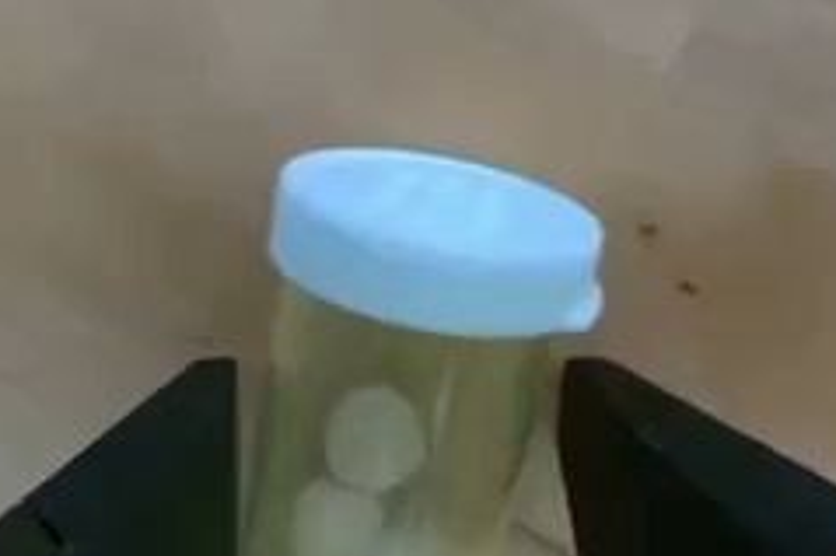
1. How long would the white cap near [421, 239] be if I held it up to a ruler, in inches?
1.2 in
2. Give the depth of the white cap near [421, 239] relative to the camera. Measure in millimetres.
93 mm
